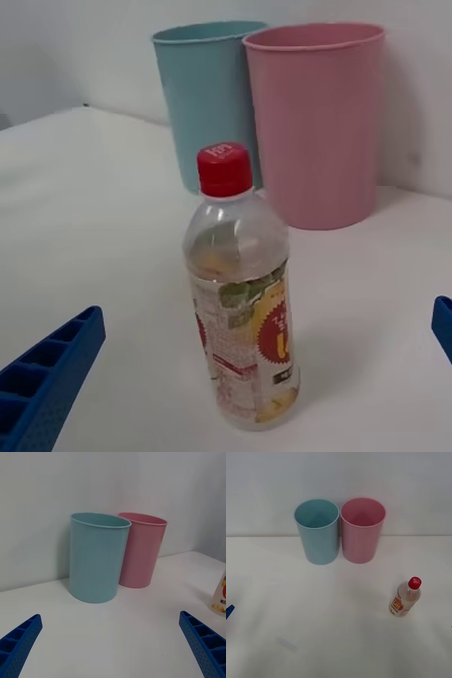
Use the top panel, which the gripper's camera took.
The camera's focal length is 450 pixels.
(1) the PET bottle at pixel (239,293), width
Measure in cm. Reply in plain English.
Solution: The real-world width of the PET bottle at pixel (239,293) is close to 6.1 cm.
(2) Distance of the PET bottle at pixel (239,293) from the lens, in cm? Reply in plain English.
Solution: The PET bottle at pixel (239,293) has a depth from the camera of 26.4 cm.
